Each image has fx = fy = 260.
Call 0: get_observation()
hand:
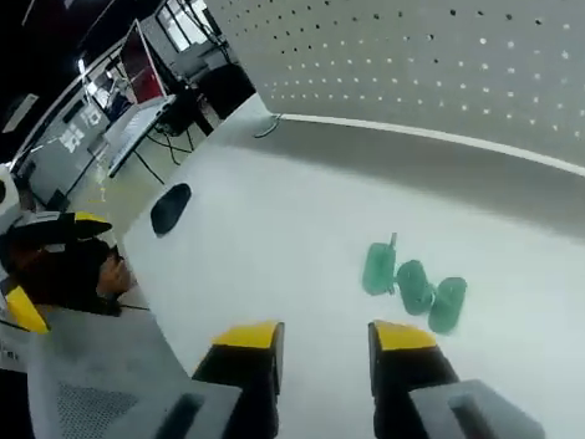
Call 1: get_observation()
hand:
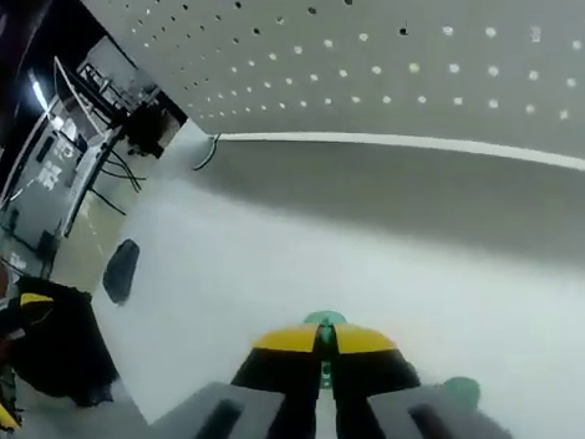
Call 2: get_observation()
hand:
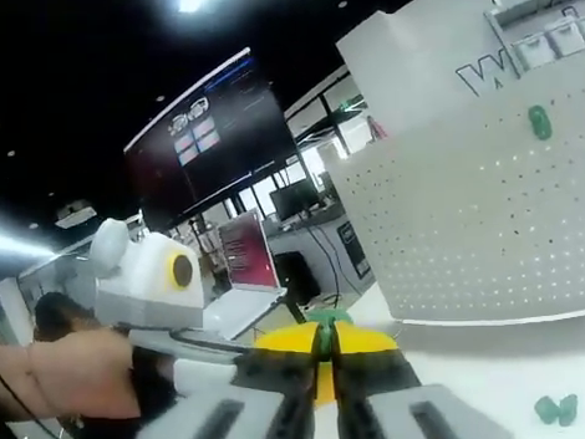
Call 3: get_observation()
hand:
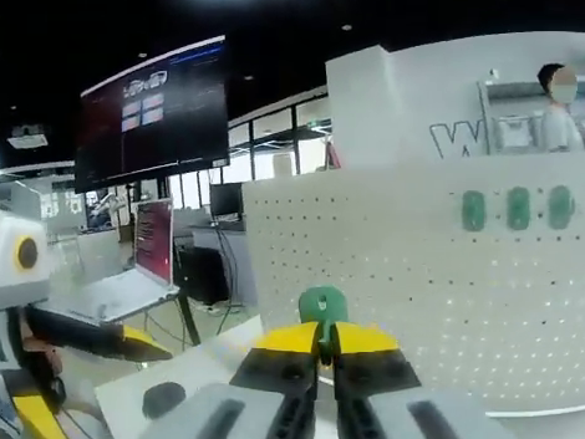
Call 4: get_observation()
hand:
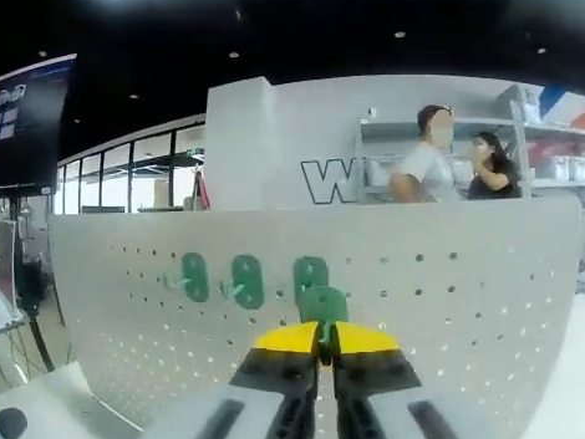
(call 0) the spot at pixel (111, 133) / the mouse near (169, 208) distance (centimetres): 401.8
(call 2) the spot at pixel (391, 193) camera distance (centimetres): 40.4
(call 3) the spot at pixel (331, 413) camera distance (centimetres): 33.6
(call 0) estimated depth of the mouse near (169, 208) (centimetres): 41.2
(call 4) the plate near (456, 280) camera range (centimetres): 16.0
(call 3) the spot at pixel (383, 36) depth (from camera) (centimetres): 223.0
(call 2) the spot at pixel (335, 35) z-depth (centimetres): 256.3
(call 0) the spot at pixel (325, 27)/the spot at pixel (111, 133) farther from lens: spot at pixel (111, 133)
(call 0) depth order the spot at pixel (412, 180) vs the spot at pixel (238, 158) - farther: spot at pixel (238, 158)
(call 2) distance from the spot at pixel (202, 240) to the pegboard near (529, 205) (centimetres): 466.3
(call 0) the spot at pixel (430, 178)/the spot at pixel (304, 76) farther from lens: spot at pixel (304, 76)
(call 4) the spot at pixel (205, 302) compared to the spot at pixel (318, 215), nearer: spot at pixel (318, 215)
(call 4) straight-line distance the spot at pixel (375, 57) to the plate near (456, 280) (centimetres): 276.7
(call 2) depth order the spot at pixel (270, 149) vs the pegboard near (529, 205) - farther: spot at pixel (270, 149)
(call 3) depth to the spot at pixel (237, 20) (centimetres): 199.0
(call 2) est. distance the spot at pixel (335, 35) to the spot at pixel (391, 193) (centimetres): 307.0
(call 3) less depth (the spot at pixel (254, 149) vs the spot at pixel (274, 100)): spot at pixel (274, 100)
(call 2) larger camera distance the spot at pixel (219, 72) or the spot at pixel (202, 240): spot at pixel (202, 240)
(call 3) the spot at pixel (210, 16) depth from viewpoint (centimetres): 186.3
